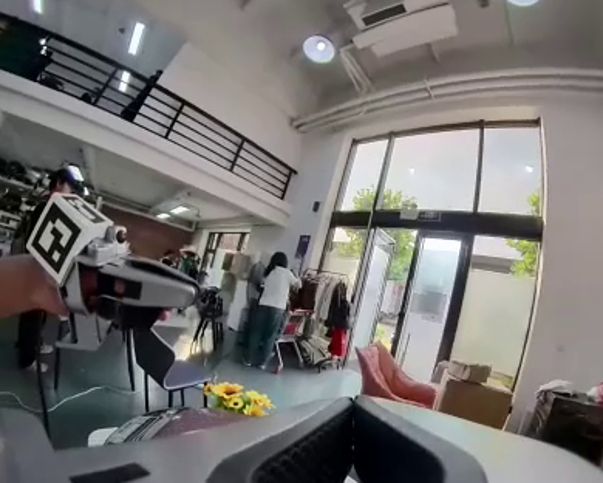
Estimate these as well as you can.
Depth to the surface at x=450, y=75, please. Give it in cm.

293.4 centimetres

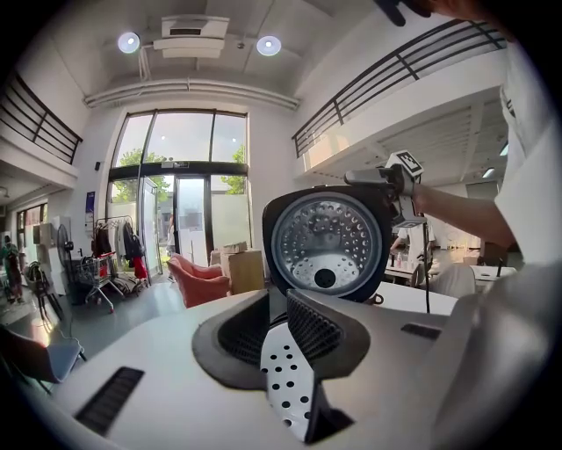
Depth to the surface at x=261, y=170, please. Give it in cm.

310.5 centimetres

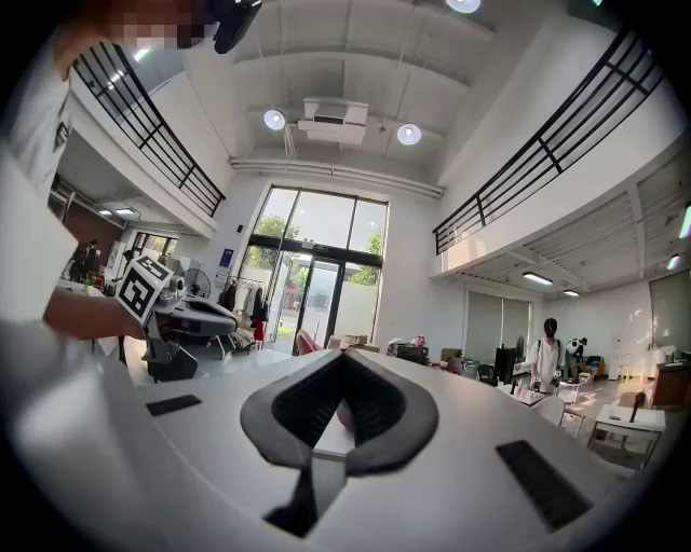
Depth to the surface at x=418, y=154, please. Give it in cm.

404.6 centimetres

